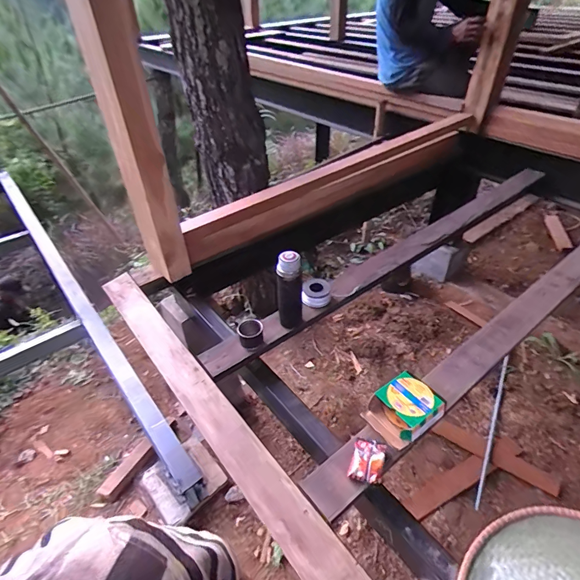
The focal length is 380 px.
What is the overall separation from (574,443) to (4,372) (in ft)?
8.501

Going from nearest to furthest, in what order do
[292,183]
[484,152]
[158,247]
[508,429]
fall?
1. [158,247]
2. [292,183]
3. [508,429]
4. [484,152]

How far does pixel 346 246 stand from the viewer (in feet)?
9.190

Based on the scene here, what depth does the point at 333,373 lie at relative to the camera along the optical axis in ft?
6.283

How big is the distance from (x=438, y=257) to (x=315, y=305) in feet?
5.439

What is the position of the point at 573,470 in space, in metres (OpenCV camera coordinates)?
(1.086, 0.693, 1.463)

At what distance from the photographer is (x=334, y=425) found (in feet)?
5.514

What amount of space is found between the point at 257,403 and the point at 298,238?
31.09 inches

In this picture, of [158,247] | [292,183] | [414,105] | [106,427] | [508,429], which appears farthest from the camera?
[414,105]

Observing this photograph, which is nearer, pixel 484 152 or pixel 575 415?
pixel 575 415

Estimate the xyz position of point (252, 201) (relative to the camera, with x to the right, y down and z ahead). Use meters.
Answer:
(-0.133, -0.317, 1.374)

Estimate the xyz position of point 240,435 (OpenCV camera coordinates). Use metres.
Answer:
(-0.109, 0.317, 0.834)

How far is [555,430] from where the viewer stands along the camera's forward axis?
1593mm

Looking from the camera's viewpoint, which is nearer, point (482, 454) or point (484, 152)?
point (482, 454)

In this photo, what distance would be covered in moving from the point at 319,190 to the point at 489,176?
117.7cm

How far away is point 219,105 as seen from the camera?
1557mm

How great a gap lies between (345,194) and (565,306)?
1.478m

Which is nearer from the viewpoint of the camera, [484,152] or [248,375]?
[248,375]

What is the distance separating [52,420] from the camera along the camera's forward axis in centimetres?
191.1

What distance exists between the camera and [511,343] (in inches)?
40.25

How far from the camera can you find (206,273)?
137.1 centimetres

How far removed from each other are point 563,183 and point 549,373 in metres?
0.932

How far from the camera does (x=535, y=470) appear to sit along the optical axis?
4.776 feet
